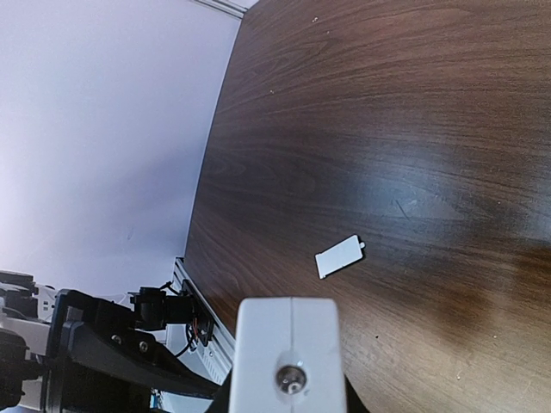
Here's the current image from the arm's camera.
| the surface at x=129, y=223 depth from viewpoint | 26.7 inches |
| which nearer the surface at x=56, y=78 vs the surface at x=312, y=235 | the surface at x=312, y=235 |
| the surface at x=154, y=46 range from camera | 24.7 inches |
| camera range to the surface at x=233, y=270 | 18.6 inches |
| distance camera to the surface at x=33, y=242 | 21.4 inches |
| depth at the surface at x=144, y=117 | 25.7 inches |
